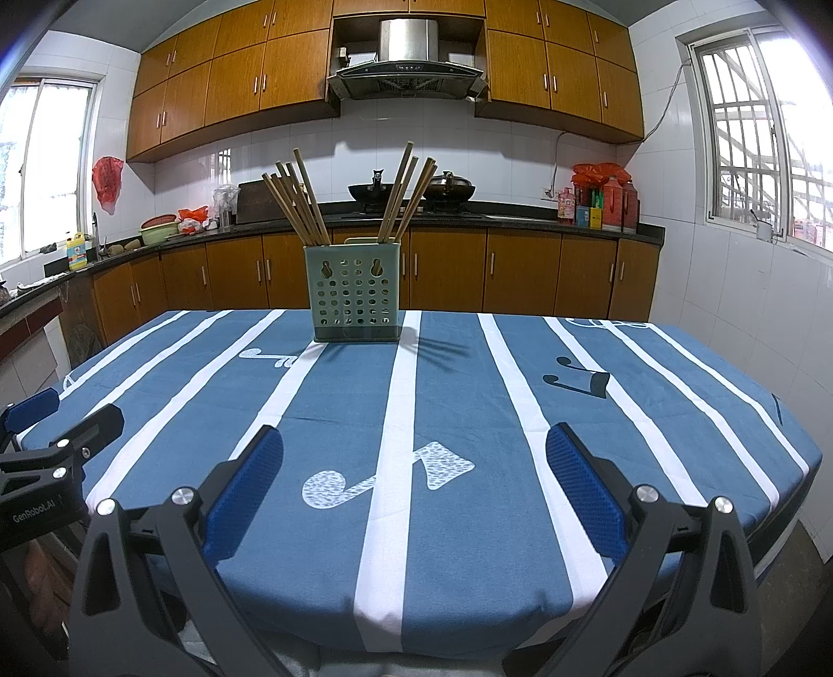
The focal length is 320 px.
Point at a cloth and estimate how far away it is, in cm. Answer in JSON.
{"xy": [415, 523], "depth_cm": 19.4}
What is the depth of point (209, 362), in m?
0.395
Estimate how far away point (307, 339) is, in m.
0.479
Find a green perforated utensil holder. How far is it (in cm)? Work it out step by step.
Position in the image: (351, 278)
Opposite edges: (308, 290), (398, 289)
Span in the image = sqrt((398 - 308)^2 + (290 - 289)^2) = 90 px
Real span ≈ 12.9 cm
Depth = focal length * real span / span in the image = 320 * 12.9 / 90 = 45.9 cm
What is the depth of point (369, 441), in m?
0.272
